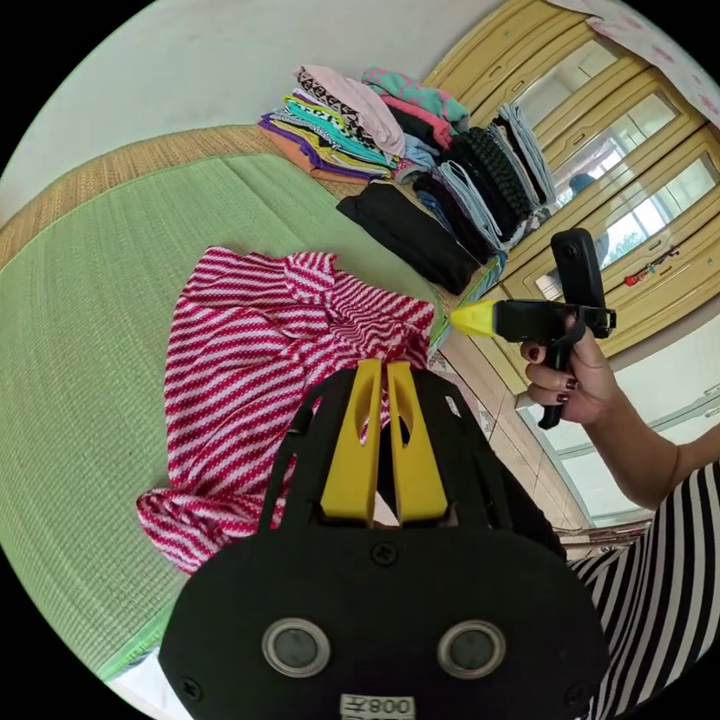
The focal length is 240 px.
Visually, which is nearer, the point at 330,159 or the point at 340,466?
the point at 340,466

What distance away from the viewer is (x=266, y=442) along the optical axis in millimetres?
247

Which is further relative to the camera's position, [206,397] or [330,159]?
[330,159]

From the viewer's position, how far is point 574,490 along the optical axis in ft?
4.282

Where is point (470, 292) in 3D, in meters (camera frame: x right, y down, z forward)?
(0.292, -0.183, 0.597)

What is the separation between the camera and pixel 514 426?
4.469ft

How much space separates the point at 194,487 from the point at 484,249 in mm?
945

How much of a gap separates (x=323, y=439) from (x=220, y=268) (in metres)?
0.355

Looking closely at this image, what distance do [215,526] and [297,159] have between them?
767mm

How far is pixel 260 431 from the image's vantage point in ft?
0.826

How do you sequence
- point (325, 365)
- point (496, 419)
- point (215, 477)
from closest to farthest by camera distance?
point (215, 477)
point (325, 365)
point (496, 419)

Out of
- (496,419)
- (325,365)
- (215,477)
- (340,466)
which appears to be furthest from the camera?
(496,419)

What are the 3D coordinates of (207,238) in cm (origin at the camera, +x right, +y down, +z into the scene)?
(-25.8, -20.2, 34.1)

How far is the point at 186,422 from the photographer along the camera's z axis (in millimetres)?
230

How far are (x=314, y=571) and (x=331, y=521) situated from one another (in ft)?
0.061

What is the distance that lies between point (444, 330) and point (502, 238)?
51.6cm

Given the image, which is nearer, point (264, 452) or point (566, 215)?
point (264, 452)

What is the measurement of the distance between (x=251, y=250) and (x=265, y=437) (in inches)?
11.78

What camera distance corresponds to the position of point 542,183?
52.7 cm

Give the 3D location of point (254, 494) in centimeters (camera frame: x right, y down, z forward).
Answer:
(-11.2, 13.6, 21.9)

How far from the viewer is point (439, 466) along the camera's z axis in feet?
0.228

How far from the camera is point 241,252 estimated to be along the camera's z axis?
14.08 inches

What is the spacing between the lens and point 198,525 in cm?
18.0
